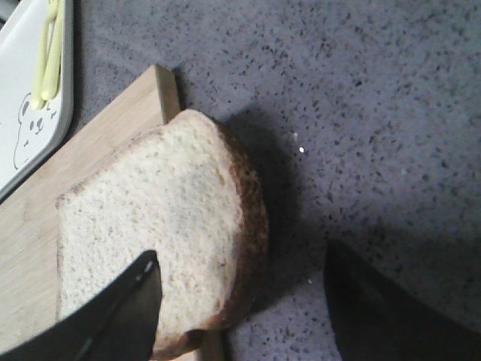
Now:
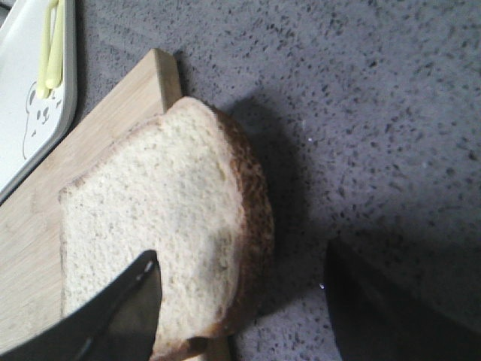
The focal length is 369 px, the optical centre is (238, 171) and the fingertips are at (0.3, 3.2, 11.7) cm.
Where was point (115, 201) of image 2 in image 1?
[115, 206]
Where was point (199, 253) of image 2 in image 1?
[198, 252]
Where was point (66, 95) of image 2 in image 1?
[63, 106]
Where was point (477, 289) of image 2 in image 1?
[449, 280]
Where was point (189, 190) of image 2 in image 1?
[190, 194]
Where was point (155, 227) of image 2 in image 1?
[156, 229]
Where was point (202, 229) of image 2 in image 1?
[201, 230]
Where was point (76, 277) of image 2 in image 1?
[73, 280]
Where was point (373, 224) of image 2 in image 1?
[358, 225]
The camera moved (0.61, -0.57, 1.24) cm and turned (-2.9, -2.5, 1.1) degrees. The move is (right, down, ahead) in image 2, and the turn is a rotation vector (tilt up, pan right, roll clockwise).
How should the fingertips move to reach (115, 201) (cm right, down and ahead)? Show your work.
In image 1: (115, 206)
Lens distortion: small
With the camera's turn undone = (115, 206) rotated by (2.9, 2.5, -1.1) degrees = (134, 189)
Shift in x = 134 - 115 = 19 px
Pixels from centre = 134 - 238 = -104 px
Depth = (focal length * move right - pixels from centre * move ahead) / shift = (369 * 0.61 - (-104) * 1.24) / 19 = (225.09 - (-128.96)) / 19 = 354.05 / 19 = 18.6 cm
Right of the camera = (x - centre x) * depth / focal length = (115 - 238) * 18.6 / 369 = -6.2 cm
Down from the camera = (y - centre y) * depth / focal length = (201 - 171) * 18.6 / 369 = 1.5 cm
Offset = (right, down, depth) - fingertips = (-6.2, 1.5, 18.6) - (0.3, 3.2, 11.7) = (-6.5, -1.7, 6.9) cm
Is that point where the fingertips would close? no
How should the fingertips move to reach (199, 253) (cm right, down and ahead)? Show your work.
In image 1: (198, 252)
Lens distortion: small
With the camera's turn undone = (198, 252) rotated by (2.9, 2.5, -1.1) degrees = (216, 233)
Shift in y = 233 - 253 = -20 px
Pixels from centre = 233 - 171 = 62 px
Depth = (focal length * move down - pixels from centre * move ahead) / shift = (369 * (-0.57) - 62 * 1.24) / (-20) = (-210.33 - 76.88) / (-20) = -287.21 / (-20) = 14.4 cm
Right of the camera = (x - centre x) * depth / focal length = (199 - 238) * 14.4 / 369 = -1.5 cm
Down from the camera = (y - centre y) * depth / focal length = (253 - 171) * 14.4 / 369 = 3.2 cm
Offset = (right, down, depth) - fingertips = (-1.5, 3.2, 14.4) - (0.3, 3.2, 11.7) = (-1.8, 0.0, 2.7) cm
Is that point where the fingertips would close? no
